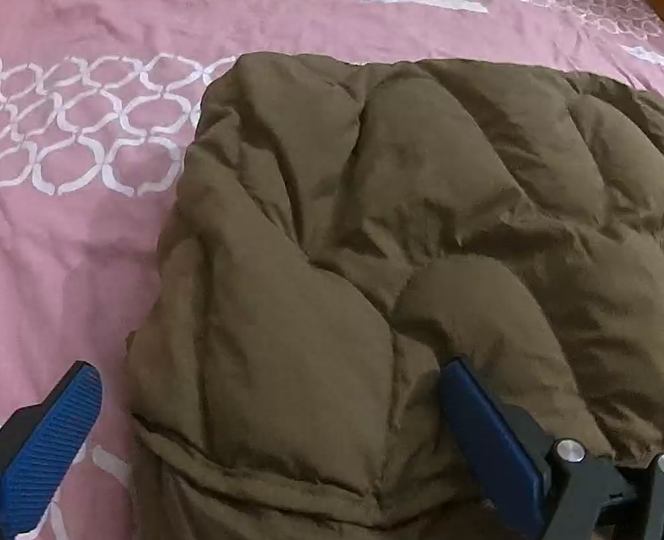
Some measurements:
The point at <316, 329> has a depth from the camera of 11.5 centimeters.
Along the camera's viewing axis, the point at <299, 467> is 9.4 centimeters out.
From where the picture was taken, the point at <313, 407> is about 10.1 centimeters away.
